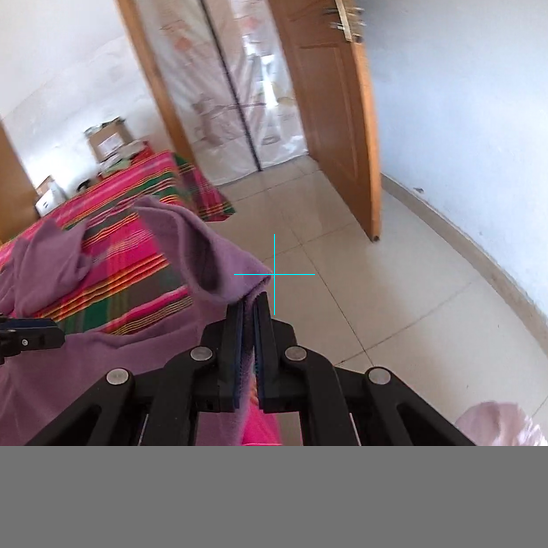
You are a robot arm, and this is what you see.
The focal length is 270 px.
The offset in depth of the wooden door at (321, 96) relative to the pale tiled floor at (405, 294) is 11 in.
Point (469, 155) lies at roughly 30 in from the camera.
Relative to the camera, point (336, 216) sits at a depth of 54 in.
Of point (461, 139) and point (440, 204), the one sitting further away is point (440, 204).
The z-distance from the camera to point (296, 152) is 78 in.
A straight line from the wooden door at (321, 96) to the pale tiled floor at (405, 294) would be 38 in long.
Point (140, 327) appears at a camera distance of 8 in.
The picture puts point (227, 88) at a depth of 63 in.
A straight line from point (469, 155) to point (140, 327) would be 42 in long.
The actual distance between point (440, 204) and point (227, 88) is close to 56 in.
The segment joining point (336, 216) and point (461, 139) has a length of 29 in.
